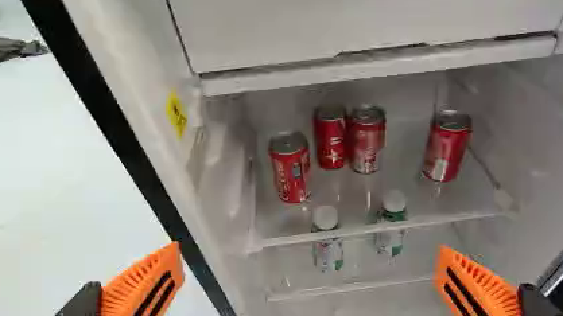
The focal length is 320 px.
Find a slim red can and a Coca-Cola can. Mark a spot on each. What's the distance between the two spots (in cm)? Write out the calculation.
Slim red can: at (329, 120), depth ≈ 48.8 cm
Coca-Cola can: at (368, 121), depth ≈ 48.0 cm
Gap in the image plane ≈ 5.8 cm
Depth gap = 48.8 − 48.0 = 0.8 cm
Total distance = √(gap in the image plane² + depth gap²) = √(5.8² + 0.8²) = 5.9 cm
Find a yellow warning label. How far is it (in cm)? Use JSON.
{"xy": [175, 114], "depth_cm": 25.5}
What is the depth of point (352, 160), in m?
0.53
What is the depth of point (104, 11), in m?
0.17
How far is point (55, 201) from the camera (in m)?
1.13
